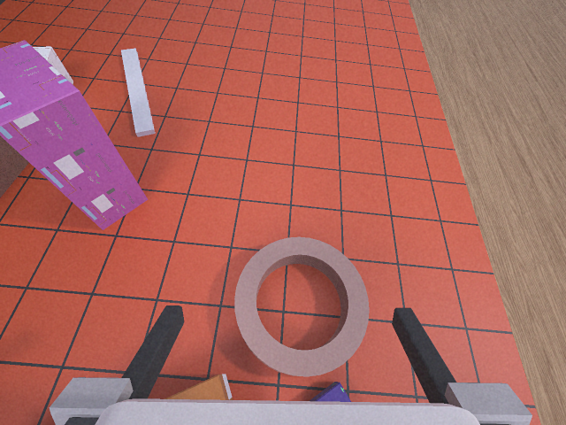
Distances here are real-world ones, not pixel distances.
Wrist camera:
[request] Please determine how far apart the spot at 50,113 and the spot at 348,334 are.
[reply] 0.253 meters.
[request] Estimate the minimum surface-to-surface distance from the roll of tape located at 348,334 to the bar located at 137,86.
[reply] 0.202 meters.
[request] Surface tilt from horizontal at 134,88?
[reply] 0 deg.
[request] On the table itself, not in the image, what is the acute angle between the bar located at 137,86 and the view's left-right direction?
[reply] 69 deg.
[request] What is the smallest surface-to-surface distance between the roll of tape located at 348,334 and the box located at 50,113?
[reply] 0.130 meters.
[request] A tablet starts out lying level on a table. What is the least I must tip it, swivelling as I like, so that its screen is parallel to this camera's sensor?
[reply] 30 deg.
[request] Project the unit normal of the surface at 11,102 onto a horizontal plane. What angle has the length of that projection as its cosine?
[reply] 90 deg.
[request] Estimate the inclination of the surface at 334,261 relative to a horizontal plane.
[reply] 1 deg.
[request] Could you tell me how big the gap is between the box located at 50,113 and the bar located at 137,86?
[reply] 0.043 meters.
